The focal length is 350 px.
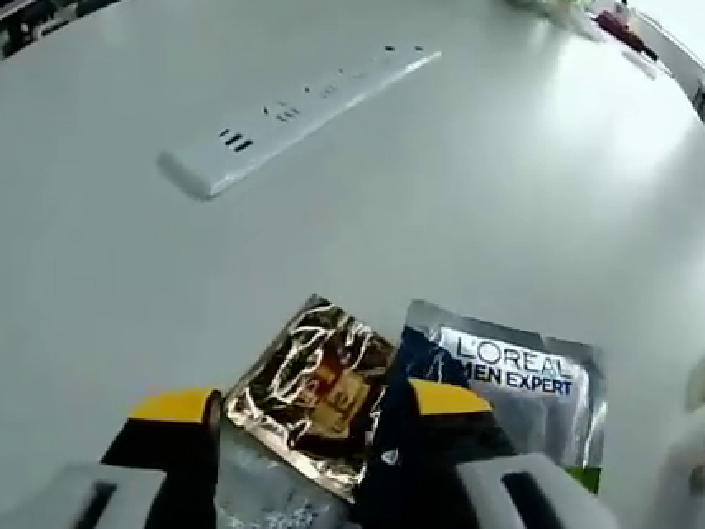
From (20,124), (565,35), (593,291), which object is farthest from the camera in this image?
(565,35)

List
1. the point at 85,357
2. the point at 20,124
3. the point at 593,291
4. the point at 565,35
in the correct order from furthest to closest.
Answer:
the point at 565,35 > the point at 20,124 > the point at 593,291 > the point at 85,357

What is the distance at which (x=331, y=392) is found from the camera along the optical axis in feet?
0.420

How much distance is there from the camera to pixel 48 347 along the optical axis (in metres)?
0.114

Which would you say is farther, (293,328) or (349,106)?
(349,106)

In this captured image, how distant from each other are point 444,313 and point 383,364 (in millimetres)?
38

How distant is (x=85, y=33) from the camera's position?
316 millimetres

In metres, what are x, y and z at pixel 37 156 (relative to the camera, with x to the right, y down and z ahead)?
(-0.239, -0.077, 0.175)

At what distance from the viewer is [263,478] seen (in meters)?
0.107

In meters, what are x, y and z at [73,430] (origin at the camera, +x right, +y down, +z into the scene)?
(-0.111, 0.075, 0.099)

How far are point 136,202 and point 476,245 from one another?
0.613 ft

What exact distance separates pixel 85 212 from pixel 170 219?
60 millimetres

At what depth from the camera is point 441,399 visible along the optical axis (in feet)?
0.315

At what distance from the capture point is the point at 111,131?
0.640 ft

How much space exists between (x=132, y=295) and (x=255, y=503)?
0.105 m

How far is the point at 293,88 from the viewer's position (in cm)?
23.8

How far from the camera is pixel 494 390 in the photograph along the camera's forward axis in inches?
5.30

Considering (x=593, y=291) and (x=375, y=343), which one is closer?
(x=375, y=343)

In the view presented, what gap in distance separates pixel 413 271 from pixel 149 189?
0.495 ft

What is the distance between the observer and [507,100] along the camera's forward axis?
0.889 ft

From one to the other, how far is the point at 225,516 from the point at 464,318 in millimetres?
128

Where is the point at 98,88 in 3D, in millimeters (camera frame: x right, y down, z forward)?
(-231, -159, 227)

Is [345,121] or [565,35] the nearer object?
[345,121]
